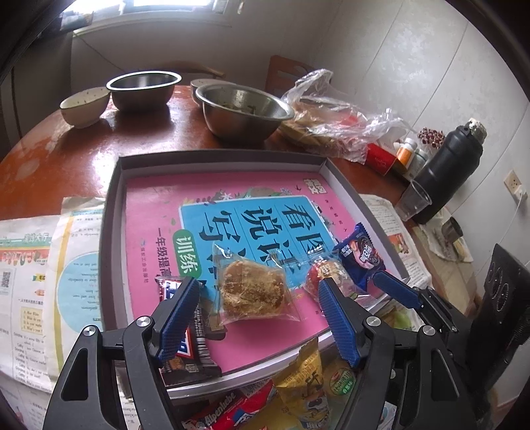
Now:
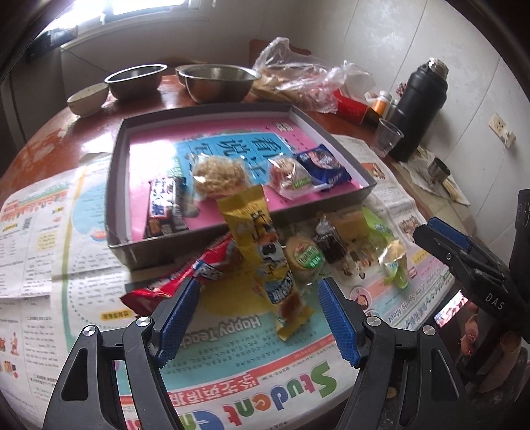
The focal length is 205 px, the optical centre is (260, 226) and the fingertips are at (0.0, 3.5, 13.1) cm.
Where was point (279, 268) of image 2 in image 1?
[320, 413]
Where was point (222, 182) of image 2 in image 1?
[259, 305]
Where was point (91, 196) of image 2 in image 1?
[78, 273]
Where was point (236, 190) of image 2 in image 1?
[274, 313]
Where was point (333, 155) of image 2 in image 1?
[370, 238]
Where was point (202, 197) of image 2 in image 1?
[232, 319]
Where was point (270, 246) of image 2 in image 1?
[317, 400]
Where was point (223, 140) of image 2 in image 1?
[248, 208]
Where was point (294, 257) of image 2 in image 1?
[330, 387]
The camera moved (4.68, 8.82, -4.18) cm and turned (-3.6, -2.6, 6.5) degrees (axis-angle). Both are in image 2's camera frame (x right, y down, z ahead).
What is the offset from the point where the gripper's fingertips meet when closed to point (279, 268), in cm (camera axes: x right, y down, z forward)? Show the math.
Same point in image 1: (320, 413)
Lens distortion: too large to triangulate
Depth ~ 13.9 cm
Right of the camera = (x - centre x) * depth / focal length = (279 - 260) * 13.9 / 205 = 1.3 cm
Down from the camera = (y - centre y) * depth / focal length = (268 - 226) * 13.9 / 205 = 2.8 cm
Offset = (right, down, depth) - fingertips = (1.3, 2.8, 13.9) - (0.0, 3.5, 13.1) = (1.3, -0.7, 0.8) cm
Between the fingers? maybe
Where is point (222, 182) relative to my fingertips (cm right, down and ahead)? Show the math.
Same point in image 1: (259, 305)
Lens distortion: small
With the camera's turn undone = (259, 305) rotated by (3.6, 2.6, -6.5) degrees = (276, 290)
Disparity in y = 290 - 182 = 108 px
Pixels from centre = 290 - 226 = 64 px
Depth = (focal length * move down - pixels from centre * move ahead) / disparity = (205 * 8.82 - 64 * (-4.18)) / 108 = (1808.1 - (-267.52)) / 108 = 2075.62 / 108 = 19.2 cm
Right of the camera ~ -3.7 cm
Down from the camera ~ -4.3 cm
Offset = (right, down, depth) - fingertips = (-3.7, -4.3, 19.2) - (0.0, 3.5, 13.1) = (-3.7, -7.8, 6.1) cm
Between the fingers? no
